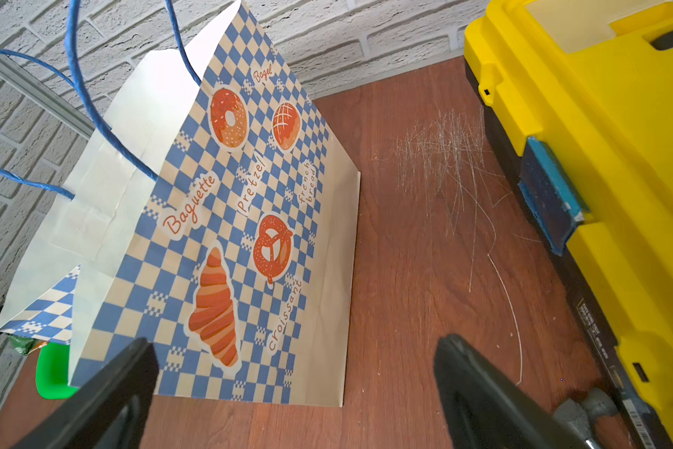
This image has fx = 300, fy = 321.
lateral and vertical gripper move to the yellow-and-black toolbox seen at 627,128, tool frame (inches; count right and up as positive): [+7.1, +1.5]
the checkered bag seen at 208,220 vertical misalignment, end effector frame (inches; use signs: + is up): -1.1
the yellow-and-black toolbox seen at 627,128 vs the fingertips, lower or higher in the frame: higher
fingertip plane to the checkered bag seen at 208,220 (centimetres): 11.4
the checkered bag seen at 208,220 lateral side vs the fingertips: left
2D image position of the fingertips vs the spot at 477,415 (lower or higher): higher
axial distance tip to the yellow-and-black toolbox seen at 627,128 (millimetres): 100
